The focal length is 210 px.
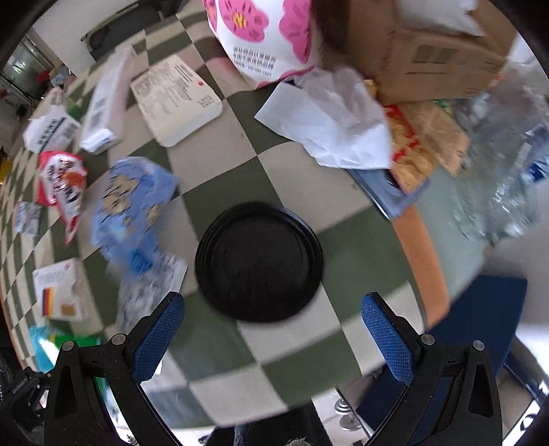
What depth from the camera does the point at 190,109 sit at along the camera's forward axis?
17.0cm

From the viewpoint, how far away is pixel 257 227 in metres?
0.161

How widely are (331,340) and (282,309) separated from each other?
2.05 inches

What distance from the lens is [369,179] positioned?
0.168 metres

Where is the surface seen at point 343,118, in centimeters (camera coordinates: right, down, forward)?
(5.5, -8.9, 14.0)

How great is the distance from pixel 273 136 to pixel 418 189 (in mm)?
148

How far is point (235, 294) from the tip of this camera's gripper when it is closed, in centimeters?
4.1

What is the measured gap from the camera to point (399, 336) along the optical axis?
70 millimetres

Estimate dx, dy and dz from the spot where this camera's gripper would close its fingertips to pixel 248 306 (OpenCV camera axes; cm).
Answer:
(-1.9, 1.9, 2.5)

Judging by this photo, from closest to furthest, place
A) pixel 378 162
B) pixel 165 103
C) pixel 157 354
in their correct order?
1. pixel 157 354
2. pixel 378 162
3. pixel 165 103

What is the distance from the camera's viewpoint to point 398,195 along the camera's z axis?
0.166m

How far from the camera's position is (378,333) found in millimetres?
87

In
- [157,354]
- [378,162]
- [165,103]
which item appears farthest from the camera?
[165,103]

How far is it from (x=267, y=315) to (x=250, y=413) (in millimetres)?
111

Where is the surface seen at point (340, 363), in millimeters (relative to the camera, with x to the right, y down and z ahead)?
(59, 114, 153)

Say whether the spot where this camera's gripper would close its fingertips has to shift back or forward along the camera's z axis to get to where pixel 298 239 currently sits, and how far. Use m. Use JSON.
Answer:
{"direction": "forward", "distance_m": 0.031}

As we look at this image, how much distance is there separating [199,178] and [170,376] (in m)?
0.189

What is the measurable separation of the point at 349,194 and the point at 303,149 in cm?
5.6

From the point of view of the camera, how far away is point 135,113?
18.5 centimetres

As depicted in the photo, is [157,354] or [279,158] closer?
[157,354]

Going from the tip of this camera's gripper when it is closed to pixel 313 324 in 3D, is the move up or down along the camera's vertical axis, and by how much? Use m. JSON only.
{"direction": "down", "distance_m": 0.037}

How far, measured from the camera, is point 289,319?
15.5 cm

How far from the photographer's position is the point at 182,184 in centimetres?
17.3

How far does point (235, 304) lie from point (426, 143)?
0.241 meters

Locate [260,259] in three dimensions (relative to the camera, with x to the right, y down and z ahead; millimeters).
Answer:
(-10, 19, 158)

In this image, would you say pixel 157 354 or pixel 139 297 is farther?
pixel 139 297

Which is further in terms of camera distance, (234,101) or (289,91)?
(234,101)
